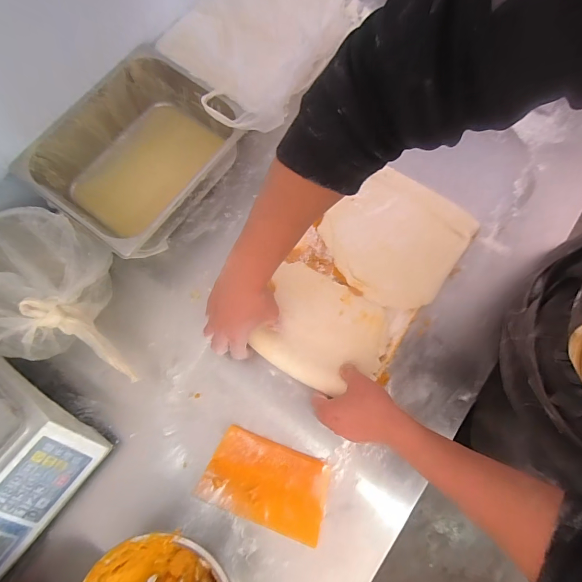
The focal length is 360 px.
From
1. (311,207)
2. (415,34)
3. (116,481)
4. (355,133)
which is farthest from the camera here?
(116,481)

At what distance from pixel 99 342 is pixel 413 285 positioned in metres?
0.496

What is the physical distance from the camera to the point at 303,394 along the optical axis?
0.575 meters

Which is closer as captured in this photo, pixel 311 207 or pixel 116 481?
pixel 311 207

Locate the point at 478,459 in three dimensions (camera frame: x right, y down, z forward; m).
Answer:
(0.200, 0.180, 0.380)

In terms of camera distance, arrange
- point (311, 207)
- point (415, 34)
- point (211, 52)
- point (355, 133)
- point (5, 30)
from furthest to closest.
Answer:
1. point (5, 30)
2. point (211, 52)
3. point (311, 207)
4. point (355, 133)
5. point (415, 34)

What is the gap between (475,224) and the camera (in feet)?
2.066

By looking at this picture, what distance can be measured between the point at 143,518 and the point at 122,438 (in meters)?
0.121

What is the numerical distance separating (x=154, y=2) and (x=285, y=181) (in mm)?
650

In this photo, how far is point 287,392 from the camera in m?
0.579

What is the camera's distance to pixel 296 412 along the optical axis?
0.571 m

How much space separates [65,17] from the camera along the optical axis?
71.8cm

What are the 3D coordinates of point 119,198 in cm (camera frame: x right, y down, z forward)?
(-32.6, -17.6, 67.5)

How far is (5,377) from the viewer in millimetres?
504

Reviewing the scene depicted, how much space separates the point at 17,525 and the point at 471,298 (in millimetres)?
778

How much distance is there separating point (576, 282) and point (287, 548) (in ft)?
1.725

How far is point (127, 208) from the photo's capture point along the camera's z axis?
0.676 m

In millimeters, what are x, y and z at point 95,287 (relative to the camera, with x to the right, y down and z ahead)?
(-319, -5, 581)

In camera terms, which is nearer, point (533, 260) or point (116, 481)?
point (116, 481)

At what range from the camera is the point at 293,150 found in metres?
0.321

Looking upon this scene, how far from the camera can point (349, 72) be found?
0.263 metres

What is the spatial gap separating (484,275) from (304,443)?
0.425 meters
